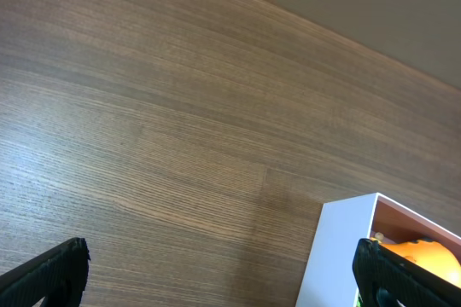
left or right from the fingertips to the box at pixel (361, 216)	Right
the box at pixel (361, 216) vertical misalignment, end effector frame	Down: 11.3 cm
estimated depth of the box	28.9 cm
